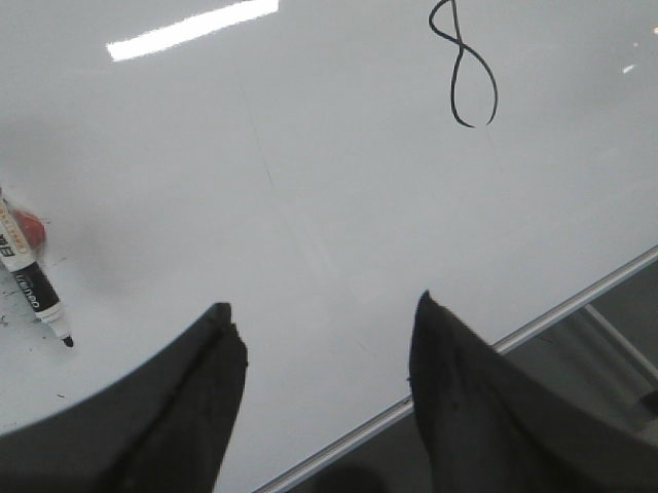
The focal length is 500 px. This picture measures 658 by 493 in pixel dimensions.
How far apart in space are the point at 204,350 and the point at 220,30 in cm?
27.2

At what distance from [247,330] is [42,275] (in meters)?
0.15

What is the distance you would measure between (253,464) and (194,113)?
0.28 metres

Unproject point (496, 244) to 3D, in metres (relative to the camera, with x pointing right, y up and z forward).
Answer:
(0.153, -0.020, 0.464)

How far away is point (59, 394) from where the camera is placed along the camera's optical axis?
0.34 meters

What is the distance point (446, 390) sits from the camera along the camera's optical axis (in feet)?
0.33

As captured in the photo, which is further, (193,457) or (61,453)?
(193,457)

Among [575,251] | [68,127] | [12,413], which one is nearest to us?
[68,127]

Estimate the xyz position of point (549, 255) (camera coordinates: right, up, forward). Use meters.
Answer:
(0.215, -0.031, 0.495)

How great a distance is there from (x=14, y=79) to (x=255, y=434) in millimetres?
305

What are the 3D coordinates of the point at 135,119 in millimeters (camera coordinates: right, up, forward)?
(-120, 64, 314)

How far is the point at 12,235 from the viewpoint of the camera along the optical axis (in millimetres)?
281

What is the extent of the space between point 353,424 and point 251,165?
0.827 ft

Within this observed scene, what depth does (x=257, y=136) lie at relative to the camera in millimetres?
347

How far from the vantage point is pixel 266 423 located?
1.353ft

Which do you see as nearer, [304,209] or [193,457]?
[193,457]

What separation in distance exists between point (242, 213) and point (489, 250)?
23.6 centimetres

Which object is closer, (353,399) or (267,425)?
(267,425)

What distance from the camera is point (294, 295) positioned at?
1.286 feet

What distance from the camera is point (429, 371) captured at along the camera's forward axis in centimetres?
11.1

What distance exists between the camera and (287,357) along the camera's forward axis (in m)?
0.40

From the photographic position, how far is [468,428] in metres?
0.09

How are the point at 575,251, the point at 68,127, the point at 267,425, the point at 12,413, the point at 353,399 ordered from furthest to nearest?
the point at 575,251
the point at 353,399
the point at 267,425
the point at 12,413
the point at 68,127
